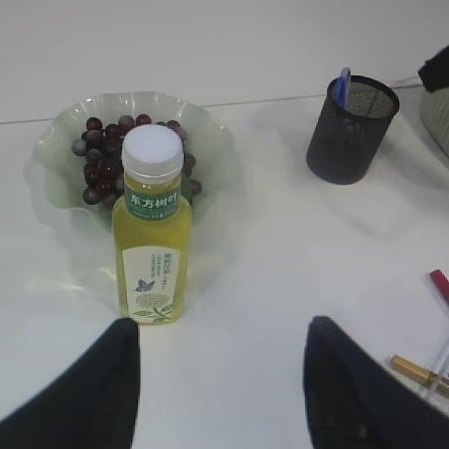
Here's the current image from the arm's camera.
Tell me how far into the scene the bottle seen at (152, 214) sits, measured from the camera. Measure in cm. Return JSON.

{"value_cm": 34.9}

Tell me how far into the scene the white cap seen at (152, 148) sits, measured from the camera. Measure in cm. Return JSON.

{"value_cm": 32.0}

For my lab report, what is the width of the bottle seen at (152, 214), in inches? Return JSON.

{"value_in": 2.3}

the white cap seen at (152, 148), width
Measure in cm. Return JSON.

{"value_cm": 4.0}

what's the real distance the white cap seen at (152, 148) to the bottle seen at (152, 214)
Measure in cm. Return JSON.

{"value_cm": 5.2}

